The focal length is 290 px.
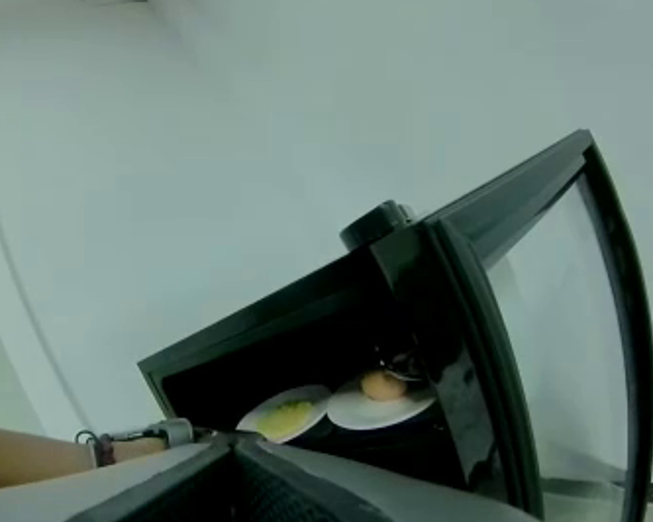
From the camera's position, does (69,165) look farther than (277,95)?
No

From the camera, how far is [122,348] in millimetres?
621

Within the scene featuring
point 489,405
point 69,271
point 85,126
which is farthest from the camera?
point 85,126

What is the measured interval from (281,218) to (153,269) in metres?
0.482

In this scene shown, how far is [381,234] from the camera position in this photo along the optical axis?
0.528ft

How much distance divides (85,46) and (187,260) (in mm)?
1035

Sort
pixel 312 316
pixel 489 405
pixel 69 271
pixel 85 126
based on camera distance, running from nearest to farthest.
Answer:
pixel 489 405, pixel 312 316, pixel 69 271, pixel 85 126

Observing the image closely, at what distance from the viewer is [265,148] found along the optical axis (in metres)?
1.048

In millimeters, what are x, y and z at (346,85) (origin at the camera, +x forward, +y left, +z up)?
(821, -75, 501)

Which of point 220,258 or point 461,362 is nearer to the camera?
point 461,362

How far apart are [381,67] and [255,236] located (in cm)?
61.9

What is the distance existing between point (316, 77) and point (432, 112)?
1.194ft

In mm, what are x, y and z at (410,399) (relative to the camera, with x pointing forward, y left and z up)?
(292, -92, -138)

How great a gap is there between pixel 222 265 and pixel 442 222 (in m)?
0.815

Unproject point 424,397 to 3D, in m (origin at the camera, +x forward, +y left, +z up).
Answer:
(0.284, -0.103, -0.132)

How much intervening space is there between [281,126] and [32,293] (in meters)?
0.931

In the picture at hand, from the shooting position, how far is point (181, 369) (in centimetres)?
30.4

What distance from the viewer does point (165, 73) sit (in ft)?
3.214

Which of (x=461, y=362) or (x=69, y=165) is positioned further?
(x=69, y=165)

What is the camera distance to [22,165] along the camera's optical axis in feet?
1.898

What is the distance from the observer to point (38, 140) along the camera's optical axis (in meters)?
0.625

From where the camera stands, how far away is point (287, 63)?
2.910ft

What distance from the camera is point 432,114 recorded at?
2.388 ft
